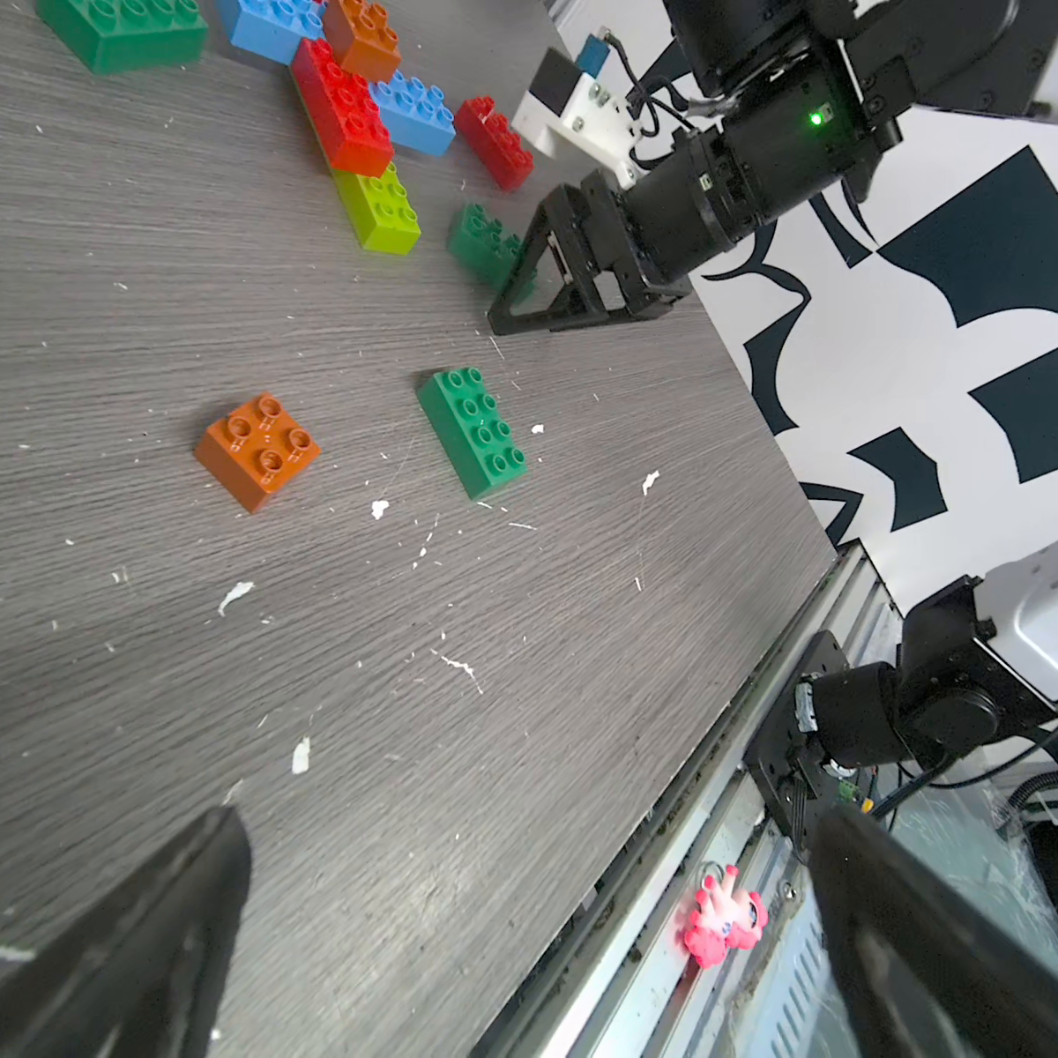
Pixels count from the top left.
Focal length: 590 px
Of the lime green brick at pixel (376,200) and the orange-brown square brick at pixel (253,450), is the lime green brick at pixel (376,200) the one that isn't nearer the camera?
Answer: Yes.
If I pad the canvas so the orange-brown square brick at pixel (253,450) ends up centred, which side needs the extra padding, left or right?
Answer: Left.
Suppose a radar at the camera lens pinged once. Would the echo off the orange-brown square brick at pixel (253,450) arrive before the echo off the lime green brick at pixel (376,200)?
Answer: Yes.
